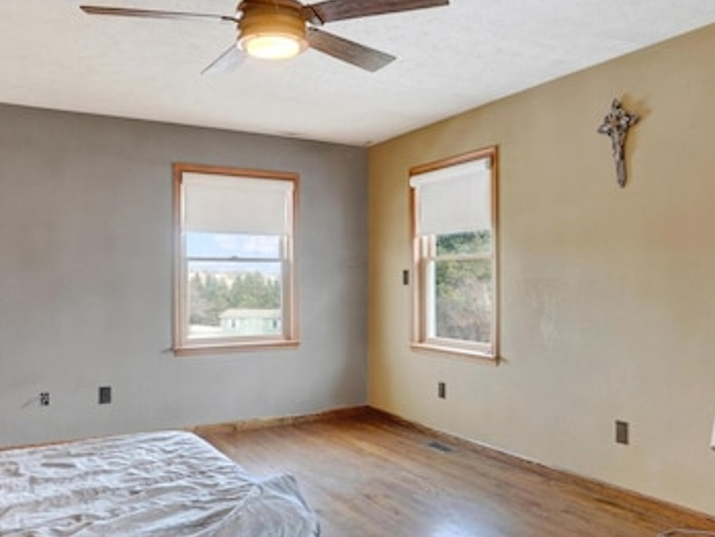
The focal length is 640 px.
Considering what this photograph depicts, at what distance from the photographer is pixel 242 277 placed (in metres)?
5.83

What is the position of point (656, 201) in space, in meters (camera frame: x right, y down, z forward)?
(1.71, -0.38, 3.51)

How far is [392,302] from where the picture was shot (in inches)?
234

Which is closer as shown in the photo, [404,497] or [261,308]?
[404,497]

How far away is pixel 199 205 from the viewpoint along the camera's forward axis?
5.59 meters

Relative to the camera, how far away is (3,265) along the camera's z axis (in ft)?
16.1

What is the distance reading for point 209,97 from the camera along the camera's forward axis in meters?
4.64

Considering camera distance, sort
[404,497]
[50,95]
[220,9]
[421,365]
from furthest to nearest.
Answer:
[421,365] > [50,95] > [404,497] > [220,9]

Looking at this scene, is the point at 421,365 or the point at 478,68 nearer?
the point at 478,68

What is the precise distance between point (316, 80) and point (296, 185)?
1838mm

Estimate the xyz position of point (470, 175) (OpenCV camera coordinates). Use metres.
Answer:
(0.91, -0.74, 4.99)

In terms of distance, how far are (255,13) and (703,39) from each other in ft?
7.86

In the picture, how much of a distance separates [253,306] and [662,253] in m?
3.61

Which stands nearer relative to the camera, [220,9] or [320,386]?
[220,9]

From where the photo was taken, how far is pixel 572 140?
13.3ft

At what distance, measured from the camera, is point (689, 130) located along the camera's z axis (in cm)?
334

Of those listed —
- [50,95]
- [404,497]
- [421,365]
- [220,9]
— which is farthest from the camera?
[421,365]

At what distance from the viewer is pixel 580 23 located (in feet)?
10.6

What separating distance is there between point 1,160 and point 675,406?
4.90 metres

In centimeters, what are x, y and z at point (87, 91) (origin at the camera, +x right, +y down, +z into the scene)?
(-187, -124, 454)

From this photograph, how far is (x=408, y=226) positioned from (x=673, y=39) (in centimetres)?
276

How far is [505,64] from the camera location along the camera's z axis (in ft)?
12.7

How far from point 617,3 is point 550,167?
1.40 meters
